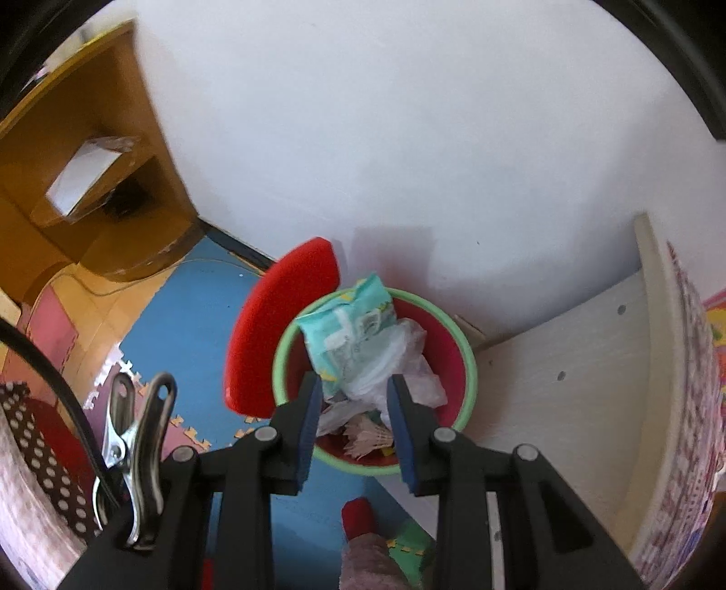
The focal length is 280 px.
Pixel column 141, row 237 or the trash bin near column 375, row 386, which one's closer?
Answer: the trash bin near column 375, row 386
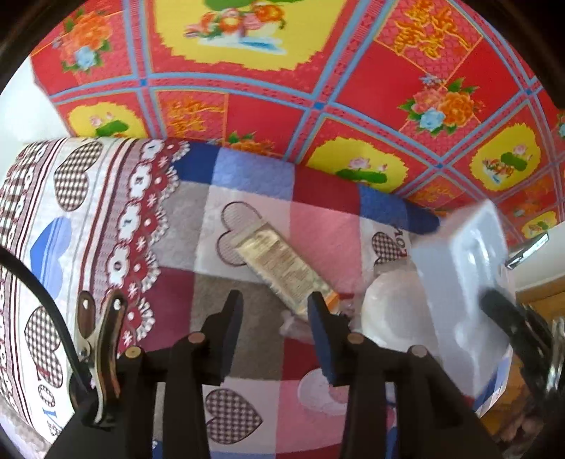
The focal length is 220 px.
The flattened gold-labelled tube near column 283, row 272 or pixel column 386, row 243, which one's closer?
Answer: the flattened gold-labelled tube near column 283, row 272
